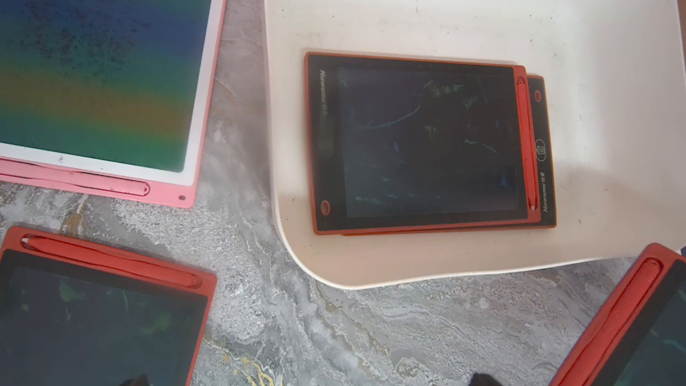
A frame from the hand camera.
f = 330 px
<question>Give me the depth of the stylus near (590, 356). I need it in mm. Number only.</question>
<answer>210</answer>
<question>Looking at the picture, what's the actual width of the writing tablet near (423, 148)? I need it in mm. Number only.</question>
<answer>145</answer>
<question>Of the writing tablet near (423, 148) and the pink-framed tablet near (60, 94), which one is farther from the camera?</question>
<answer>writing tablet</answer>
